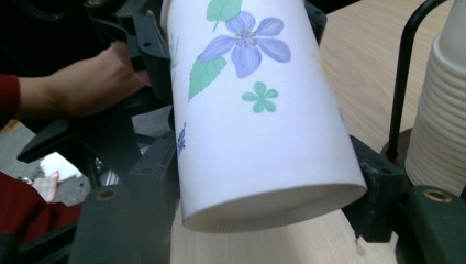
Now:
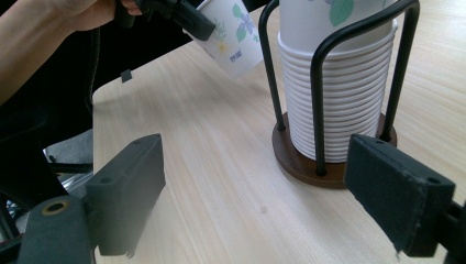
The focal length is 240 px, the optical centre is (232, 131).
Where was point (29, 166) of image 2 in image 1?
[119, 139]
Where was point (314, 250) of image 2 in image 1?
out of view
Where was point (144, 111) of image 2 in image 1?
hidden
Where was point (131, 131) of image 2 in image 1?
hidden
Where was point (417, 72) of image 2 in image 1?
out of view
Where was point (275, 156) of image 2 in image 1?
hidden
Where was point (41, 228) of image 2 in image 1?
on the gripper
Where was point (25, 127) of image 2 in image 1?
[122, 105]
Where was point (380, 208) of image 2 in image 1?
on the gripper
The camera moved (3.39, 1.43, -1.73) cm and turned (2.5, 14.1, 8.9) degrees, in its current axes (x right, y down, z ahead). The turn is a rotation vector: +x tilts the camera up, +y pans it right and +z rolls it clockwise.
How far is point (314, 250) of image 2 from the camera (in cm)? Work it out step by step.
Same point in image 1: out of view, so can't triangulate
Depth by eye ~ 16.9 cm
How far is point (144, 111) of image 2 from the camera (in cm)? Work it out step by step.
Same point in image 1: hidden, so can't triangulate
Depth by eye ~ 36.5 cm
